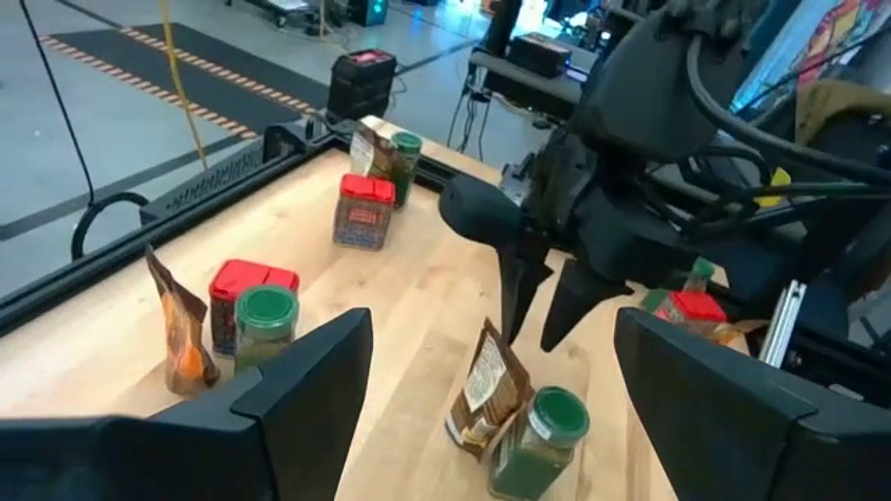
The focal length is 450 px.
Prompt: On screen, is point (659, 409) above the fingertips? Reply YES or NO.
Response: NO

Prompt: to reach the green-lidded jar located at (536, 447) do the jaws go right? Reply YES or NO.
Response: YES

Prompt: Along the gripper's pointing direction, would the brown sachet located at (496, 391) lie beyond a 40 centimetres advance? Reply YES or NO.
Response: NO

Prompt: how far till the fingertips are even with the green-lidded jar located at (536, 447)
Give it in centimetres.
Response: About 16.5 centimetres

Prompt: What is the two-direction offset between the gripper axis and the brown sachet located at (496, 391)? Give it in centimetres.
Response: Right 2.6 centimetres / down 16.7 centimetres

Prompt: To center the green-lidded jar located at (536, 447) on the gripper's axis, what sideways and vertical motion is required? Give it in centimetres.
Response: Right 5.3 centimetres / down 18.9 centimetres

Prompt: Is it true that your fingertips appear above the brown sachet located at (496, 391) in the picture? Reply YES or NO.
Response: YES

